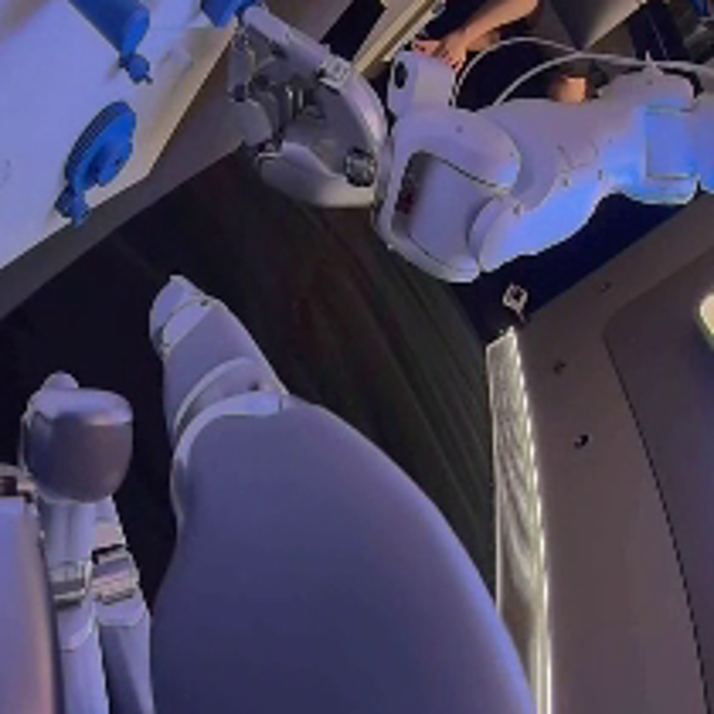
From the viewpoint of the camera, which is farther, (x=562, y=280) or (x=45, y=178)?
(x=562, y=280)

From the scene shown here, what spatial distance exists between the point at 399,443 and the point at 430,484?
16.9 cm

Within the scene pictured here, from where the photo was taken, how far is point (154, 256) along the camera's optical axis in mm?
836

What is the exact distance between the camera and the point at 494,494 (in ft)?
6.97

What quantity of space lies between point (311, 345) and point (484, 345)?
2.12 m

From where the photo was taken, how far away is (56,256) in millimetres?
351

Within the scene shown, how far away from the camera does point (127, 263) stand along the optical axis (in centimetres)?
76.2

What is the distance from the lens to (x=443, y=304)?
262.2 cm

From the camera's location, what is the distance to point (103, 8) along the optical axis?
0.12m

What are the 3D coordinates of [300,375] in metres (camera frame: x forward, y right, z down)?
(1.130, -0.136, 0.036)

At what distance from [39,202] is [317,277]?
3.933 feet

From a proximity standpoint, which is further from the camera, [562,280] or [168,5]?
[562,280]

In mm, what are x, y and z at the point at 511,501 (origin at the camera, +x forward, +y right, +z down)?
(2043, 717, 482)

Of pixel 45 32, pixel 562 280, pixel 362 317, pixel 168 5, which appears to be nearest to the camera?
pixel 45 32

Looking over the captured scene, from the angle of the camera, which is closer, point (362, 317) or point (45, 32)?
point (45, 32)

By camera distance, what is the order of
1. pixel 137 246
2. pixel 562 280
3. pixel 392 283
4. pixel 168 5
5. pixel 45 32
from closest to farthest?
pixel 45 32 → pixel 168 5 → pixel 137 246 → pixel 392 283 → pixel 562 280

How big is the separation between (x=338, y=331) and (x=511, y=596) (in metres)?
1.06

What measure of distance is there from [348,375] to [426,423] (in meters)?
0.50

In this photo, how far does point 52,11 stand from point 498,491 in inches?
87.65

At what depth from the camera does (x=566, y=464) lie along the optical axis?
2.01 m

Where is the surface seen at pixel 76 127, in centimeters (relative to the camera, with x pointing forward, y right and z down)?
(22.7, -15.3, -11.8)

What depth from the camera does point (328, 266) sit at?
1.53 metres

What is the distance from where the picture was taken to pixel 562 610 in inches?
60.12
